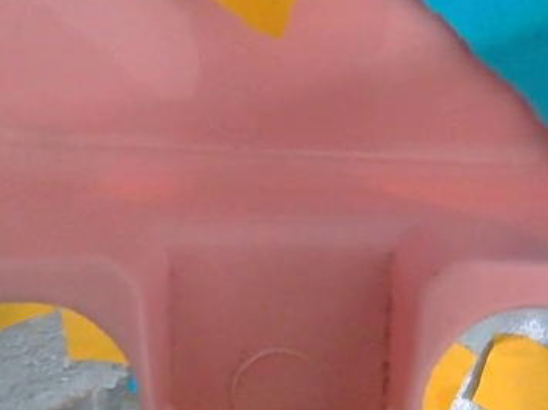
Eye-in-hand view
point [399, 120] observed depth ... 79 millimetres
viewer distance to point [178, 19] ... 77 millimetres
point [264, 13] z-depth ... 76 millimetres
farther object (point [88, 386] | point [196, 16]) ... point [88, 386]
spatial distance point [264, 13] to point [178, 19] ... 11 millimetres
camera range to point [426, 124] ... 79 millimetres
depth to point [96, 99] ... 79 millimetres
